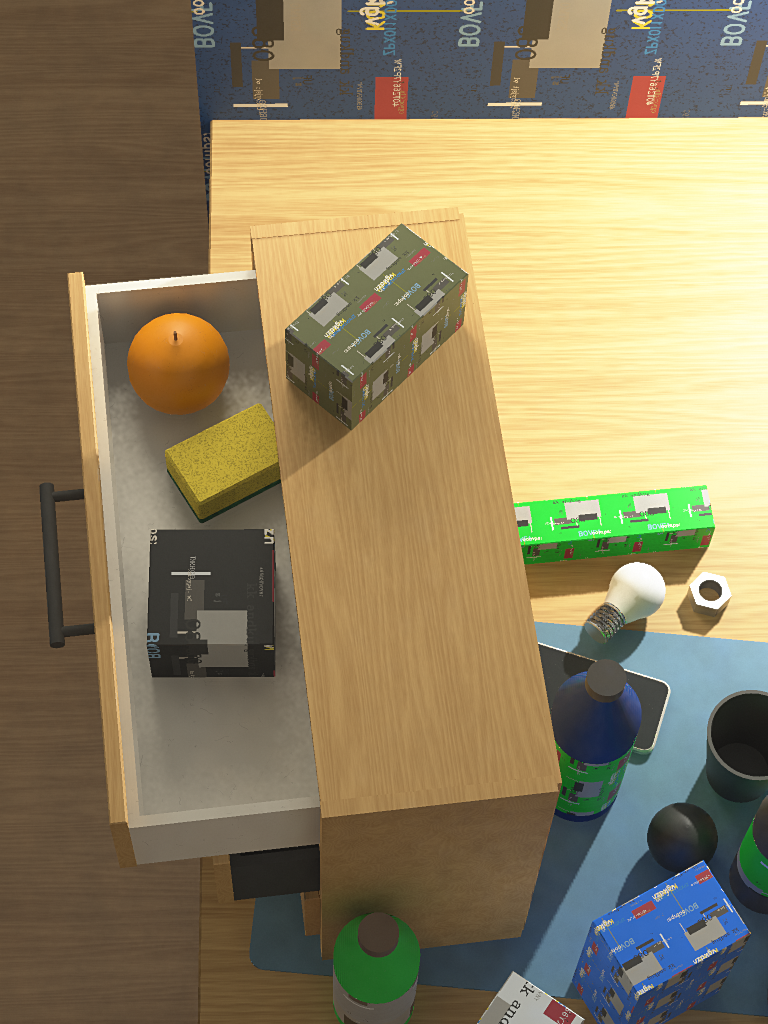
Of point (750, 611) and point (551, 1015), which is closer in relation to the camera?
point (551, 1015)

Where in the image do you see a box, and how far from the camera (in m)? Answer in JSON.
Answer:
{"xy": [375, 326], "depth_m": 1.633}

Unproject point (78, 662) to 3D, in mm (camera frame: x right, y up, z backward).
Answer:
(-394, -194, -2950)

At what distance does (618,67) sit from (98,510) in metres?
0.784

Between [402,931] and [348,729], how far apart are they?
210mm

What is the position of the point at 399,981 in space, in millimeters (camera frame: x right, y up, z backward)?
(11, -347, -1689)

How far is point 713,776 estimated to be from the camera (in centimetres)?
187.9

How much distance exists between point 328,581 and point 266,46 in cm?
69.9

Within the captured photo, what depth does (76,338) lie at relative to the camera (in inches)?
67.75

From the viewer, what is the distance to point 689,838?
6.005 ft

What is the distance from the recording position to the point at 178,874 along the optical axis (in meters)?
2.822

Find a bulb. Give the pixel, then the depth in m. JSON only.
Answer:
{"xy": [627, 600], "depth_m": 1.943}

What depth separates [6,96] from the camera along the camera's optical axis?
3362mm

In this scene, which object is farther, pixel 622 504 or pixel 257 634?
pixel 622 504

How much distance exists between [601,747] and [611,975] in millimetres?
172

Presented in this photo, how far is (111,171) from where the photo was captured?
330.5cm

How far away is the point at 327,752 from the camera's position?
1.558 meters

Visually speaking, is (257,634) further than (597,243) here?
No

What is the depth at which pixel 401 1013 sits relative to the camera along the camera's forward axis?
5.771 ft
